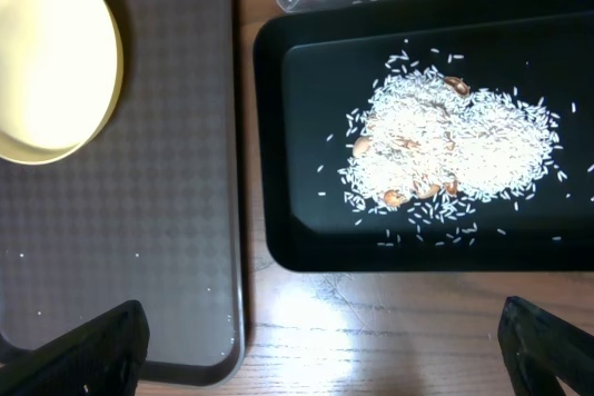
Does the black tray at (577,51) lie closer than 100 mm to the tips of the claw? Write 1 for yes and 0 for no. 0
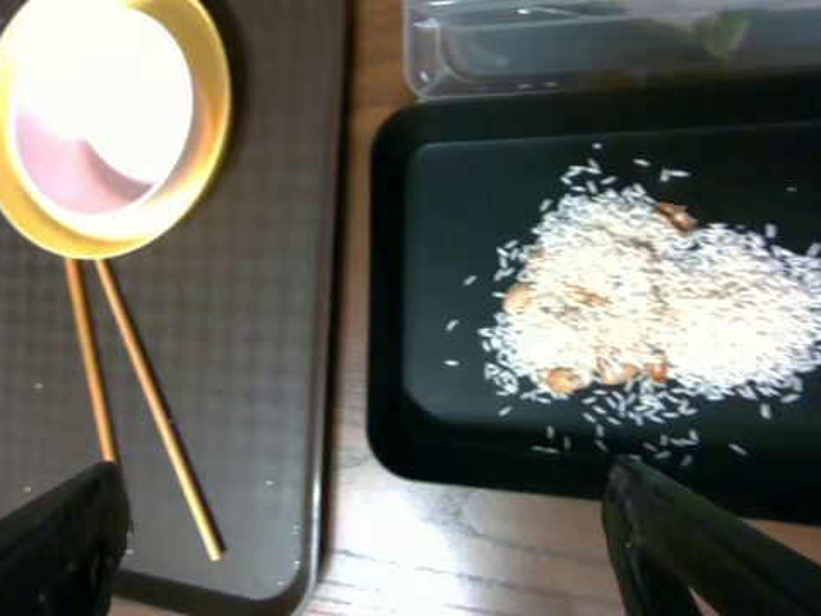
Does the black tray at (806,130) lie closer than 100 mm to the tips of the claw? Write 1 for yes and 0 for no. 0
